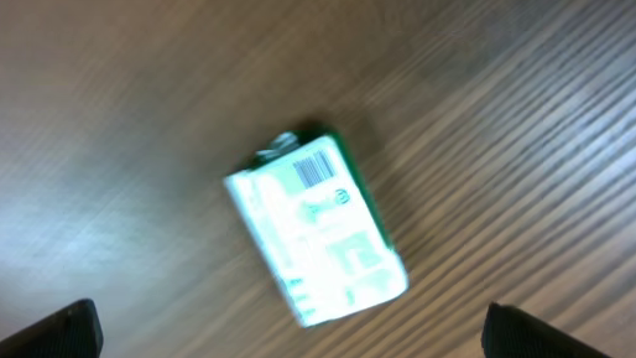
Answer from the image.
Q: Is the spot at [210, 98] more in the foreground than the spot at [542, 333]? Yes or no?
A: no
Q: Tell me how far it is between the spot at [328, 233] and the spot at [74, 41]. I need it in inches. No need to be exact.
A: Best guess: 6 inches.
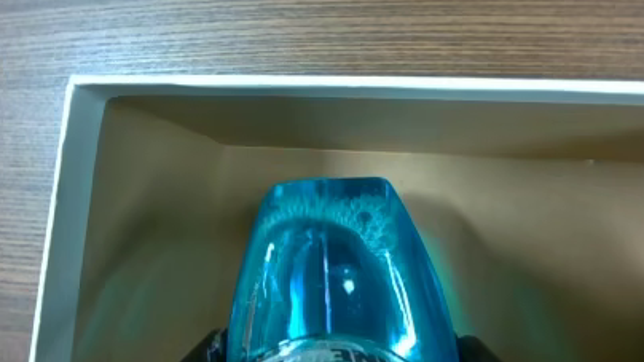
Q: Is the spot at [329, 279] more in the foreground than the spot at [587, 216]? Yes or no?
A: yes
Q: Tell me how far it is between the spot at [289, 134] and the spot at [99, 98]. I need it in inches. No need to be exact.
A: Best guess: 3 inches.
